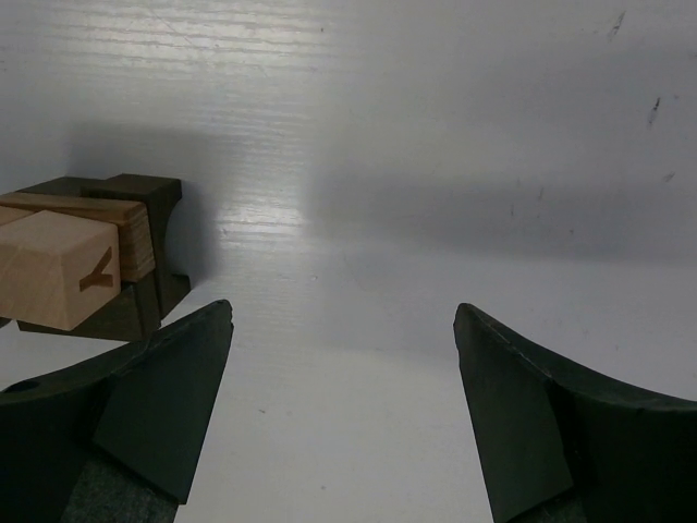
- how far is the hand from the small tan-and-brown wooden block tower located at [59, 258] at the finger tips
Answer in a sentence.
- I'd put it at 9.2 cm.
